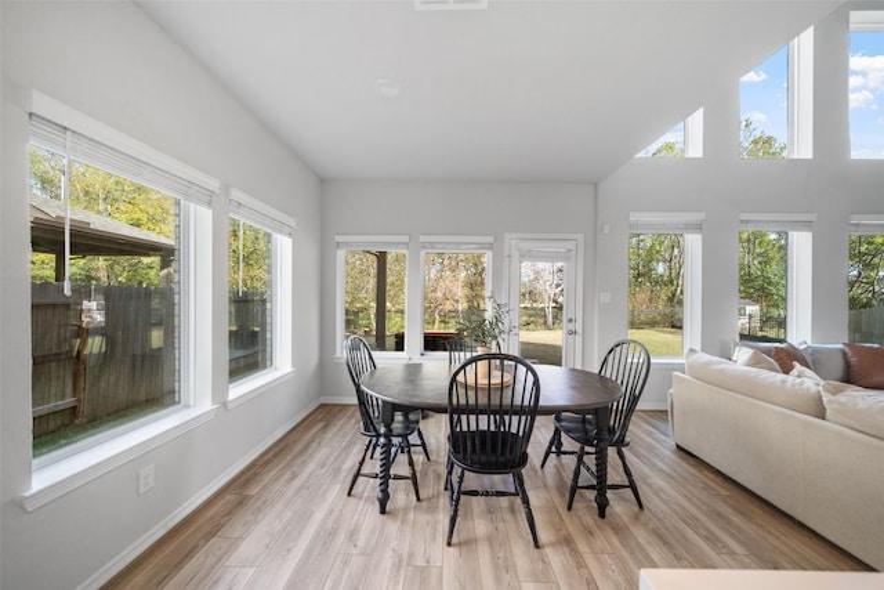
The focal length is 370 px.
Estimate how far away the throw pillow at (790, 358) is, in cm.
355.1
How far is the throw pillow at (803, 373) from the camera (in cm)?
251.4
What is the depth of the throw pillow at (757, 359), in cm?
278.9
